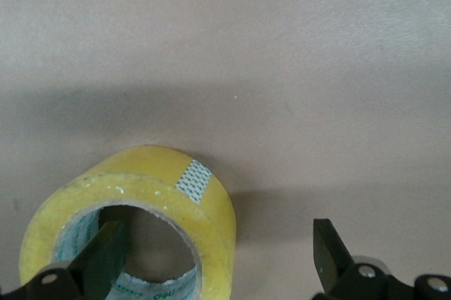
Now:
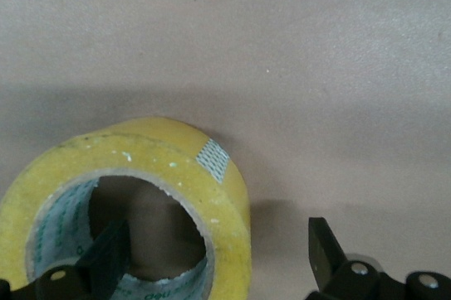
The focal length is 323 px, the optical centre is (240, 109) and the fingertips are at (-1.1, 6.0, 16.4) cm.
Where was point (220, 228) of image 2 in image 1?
[202, 239]
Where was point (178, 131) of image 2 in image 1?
[163, 159]
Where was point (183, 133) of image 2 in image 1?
[167, 160]
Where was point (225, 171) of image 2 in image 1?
[205, 189]
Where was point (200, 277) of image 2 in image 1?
[195, 277]
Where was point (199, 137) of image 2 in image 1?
[182, 161]
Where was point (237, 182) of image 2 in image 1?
[217, 197]
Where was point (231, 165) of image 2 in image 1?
[212, 180]
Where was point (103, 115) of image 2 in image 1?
[100, 148]
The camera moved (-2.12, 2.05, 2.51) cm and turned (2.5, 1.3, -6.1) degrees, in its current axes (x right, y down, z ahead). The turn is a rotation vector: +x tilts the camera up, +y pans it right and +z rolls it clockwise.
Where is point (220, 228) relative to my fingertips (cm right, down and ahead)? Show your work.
In image 1: (202, 239)
Lens distortion: small
Corrected for the turn = (202, 239) rotated by (-2.5, -1.3, 6.1) degrees = (179, 251)
Disparity in x = 179 - 220 = -41 px
Pixels from centre = 179 - 240 = -61 px
Depth = (focal length * move right - pixels from centre * move ahead) / disparity = (323 * (-2.12) - (-61) * 2.51) / (-41) = (-684.76 - (-153.11)) / (-41) = -531.65 / (-41) = 13.0 cm
Right of the camera = (x - centre x) * depth / focal length = (220 - 240) * 13.0 / 323 = -0.8 cm
Down from the camera = (y - centre y) * depth / focal length = (228 - 109) * 13.0 / 323 = 4.8 cm
Offset = (right, down, depth) - fingertips = (-0.8, 4.8, 13.0) - (-1.1, 6.0, 16.4) = (0.3, -1.2, -3.4) cm
Would the fingertips close on that exact spot? maybe
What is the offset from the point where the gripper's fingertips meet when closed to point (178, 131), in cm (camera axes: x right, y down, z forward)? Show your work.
In image 1: (163, 159)
Lens distortion: small
Corrected for the turn = (163, 159) rotated by (-2.5, -1.3, 6.1) degrees = (149, 165)
Disparity in y = 165 - 131 = 34 px
Pixels from centre = 165 - 109 = 56 px
Depth = (focal length * move down - pixels from centre * move ahead) / disparity = (323 * 2.05 - 56 * 2.51) / 34 = (662.15 - 140.56) / 34 = 521.59 / 34 = 15.3 cm
Right of the camera = (x - centre x) * depth / focal length = (178 - 240) * 15.3 / 323 = -2.9 cm
Down from the camera = (y - centre y) * depth / focal length = (131 - 109) * 15.3 / 323 = 1.0 cm
Offset = (right, down, depth) - fingertips = (-2.9, 1.0, 15.3) - (-1.1, 6.0, 16.4) = (-1.8, -5.0, -1.1) cm
Would the fingertips close on that exact spot? no
